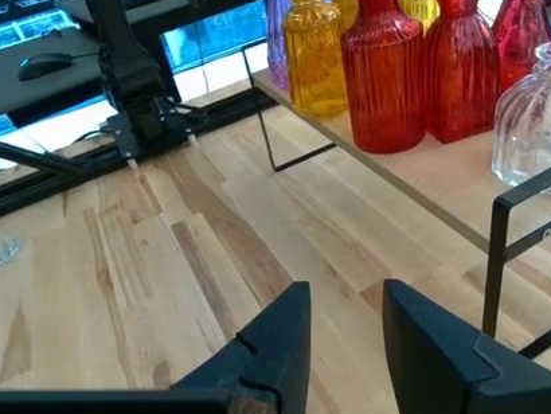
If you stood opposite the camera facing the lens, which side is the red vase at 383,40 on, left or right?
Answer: Left
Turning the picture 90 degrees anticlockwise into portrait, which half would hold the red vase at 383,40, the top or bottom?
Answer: Top
